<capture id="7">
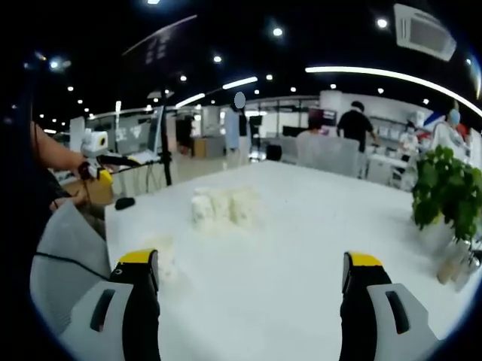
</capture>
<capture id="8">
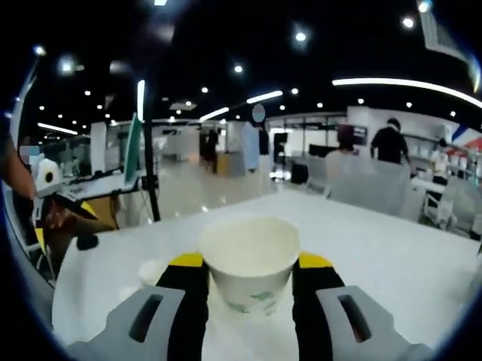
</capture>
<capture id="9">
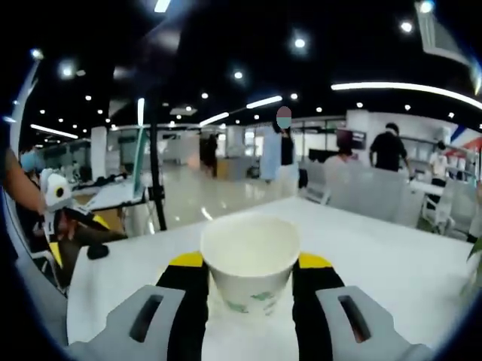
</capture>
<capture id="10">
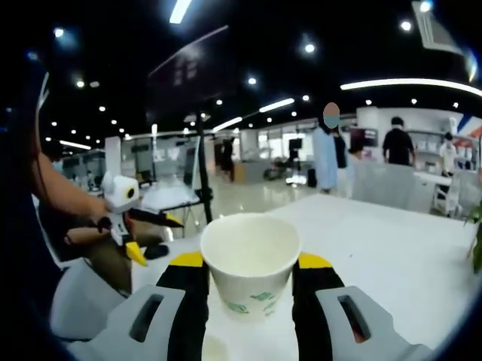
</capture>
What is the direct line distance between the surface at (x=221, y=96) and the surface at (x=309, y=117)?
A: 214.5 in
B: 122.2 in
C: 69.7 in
A
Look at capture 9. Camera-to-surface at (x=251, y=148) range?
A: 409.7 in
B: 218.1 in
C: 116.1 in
B
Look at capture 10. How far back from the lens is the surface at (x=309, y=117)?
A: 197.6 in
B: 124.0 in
A
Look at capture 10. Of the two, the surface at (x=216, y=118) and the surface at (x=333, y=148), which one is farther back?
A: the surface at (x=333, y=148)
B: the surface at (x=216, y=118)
B
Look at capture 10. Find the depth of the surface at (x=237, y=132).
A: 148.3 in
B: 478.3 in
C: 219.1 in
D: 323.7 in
C
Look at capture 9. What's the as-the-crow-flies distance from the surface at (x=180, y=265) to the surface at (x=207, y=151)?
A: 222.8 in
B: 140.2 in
A
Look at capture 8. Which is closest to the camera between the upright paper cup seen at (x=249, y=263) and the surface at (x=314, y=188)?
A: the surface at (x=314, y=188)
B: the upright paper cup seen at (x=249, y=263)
B
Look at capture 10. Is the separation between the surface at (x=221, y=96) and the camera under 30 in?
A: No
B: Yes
B
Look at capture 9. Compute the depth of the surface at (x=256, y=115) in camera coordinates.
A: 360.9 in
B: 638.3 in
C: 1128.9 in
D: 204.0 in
D
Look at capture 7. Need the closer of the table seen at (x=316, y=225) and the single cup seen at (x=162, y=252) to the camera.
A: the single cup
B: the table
A
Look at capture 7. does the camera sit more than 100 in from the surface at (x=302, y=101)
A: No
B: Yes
B
